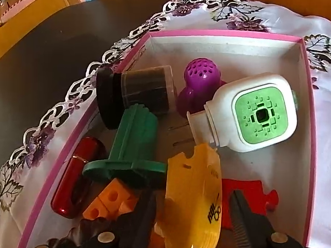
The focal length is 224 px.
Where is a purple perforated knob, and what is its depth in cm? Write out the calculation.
Location: (200, 86)
Edges: (177, 110), (214, 63)
Span in the image = √((214 - 177)² + (110 - 63)²) = 60 px
Physical span ≈ 5.1 cm
Depth = focal length · physical span / span in the image = 224 · 5.1 / 60 = 19.0 cm
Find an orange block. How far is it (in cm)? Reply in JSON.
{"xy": [110, 202], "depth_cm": 14.1}
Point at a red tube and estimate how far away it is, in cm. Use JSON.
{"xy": [77, 180], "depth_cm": 16.0}
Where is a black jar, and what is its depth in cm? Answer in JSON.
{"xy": [135, 97], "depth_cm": 17.3}
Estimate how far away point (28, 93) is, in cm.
31.7
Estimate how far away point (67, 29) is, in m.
0.47
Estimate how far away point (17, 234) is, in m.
0.16
